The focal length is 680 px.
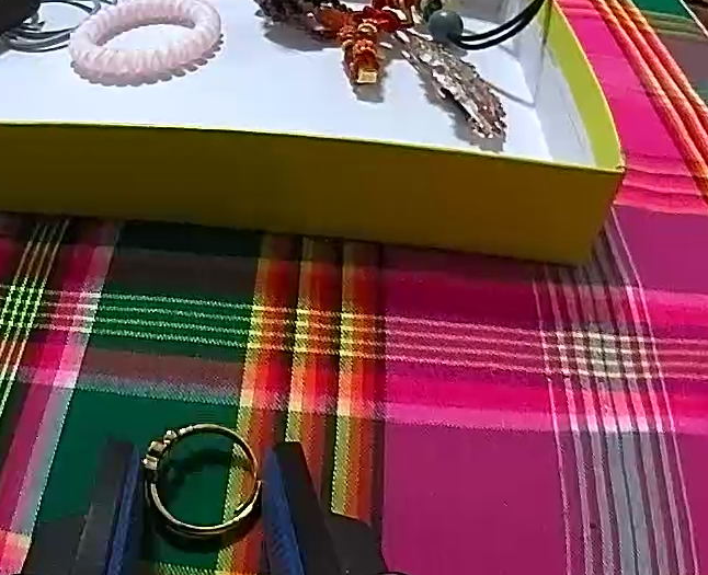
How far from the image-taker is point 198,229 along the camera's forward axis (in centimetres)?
17.1

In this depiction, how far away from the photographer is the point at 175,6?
235 mm

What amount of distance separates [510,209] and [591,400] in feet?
0.161

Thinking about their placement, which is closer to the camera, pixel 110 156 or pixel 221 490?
pixel 221 490

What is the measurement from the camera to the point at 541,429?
14.4 centimetres

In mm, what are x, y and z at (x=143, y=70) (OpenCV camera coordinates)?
(-69, -74, 212)

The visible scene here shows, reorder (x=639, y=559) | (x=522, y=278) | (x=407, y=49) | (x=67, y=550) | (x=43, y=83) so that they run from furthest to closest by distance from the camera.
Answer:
(x=407, y=49), (x=43, y=83), (x=522, y=278), (x=639, y=559), (x=67, y=550)

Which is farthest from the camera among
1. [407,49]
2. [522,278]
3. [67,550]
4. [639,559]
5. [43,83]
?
[407,49]

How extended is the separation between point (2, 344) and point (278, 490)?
83 mm

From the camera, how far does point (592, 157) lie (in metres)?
0.173

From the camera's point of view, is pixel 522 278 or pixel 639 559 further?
pixel 522 278

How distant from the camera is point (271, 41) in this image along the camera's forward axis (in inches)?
9.17

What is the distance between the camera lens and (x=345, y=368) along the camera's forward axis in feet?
0.489

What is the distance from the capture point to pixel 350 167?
154mm

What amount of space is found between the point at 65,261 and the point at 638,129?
196 millimetres

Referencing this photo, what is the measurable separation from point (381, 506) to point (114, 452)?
0.175 ft

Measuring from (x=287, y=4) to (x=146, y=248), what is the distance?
4.50 inches

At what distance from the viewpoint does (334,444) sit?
0.449 ft

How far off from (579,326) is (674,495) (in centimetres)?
4.9

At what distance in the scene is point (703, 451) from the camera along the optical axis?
0.144m

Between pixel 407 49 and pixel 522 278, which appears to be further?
pixel 407 49

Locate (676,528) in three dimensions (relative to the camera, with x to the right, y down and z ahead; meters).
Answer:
(0.075, 0.051, 0.131)

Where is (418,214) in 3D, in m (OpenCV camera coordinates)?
(0.016, -0.018, 0.164)
